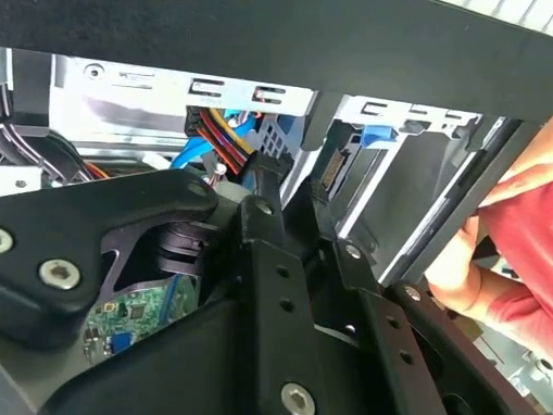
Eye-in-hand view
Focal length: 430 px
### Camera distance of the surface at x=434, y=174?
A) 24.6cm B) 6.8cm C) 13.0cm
A) 24.6cm

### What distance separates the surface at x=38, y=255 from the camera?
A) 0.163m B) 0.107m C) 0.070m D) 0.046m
C) 0.070m

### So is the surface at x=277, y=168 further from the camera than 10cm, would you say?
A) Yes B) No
A) Yes

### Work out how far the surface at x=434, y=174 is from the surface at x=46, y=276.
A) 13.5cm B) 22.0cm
B) 22.0cm

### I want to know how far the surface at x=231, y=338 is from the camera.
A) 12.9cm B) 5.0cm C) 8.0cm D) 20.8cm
C) 8.0cm

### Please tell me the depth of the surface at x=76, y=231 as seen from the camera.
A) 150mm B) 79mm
B) 79mm

